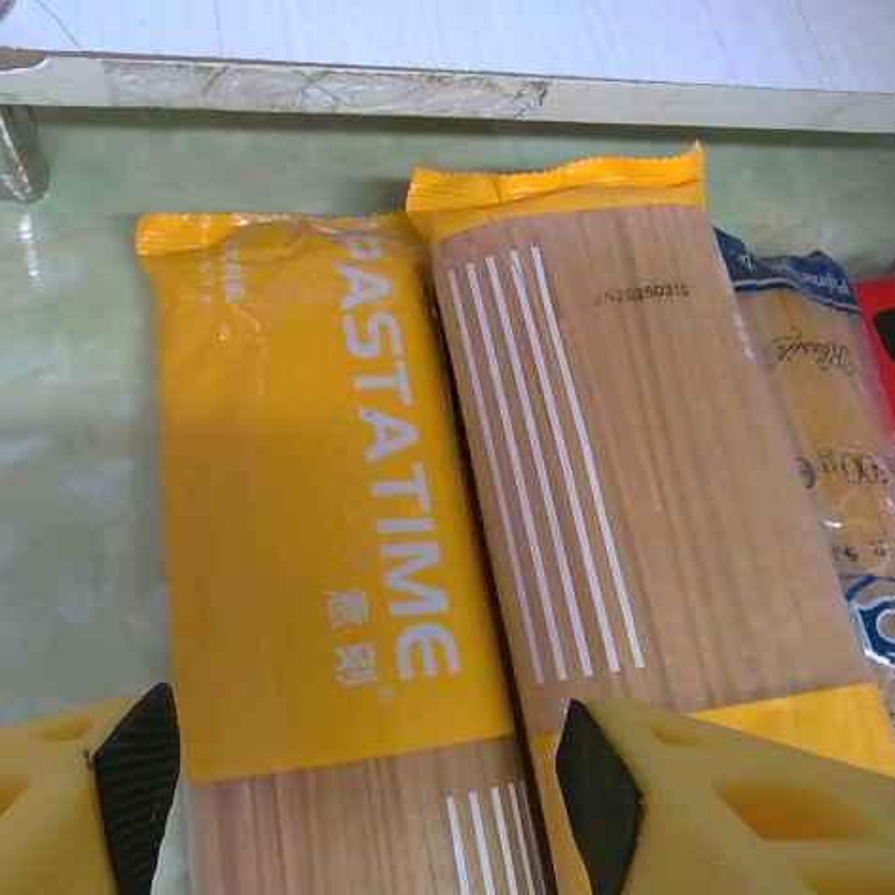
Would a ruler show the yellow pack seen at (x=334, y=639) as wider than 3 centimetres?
yes
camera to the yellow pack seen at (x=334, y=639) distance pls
It's 17.3 centimetres away.
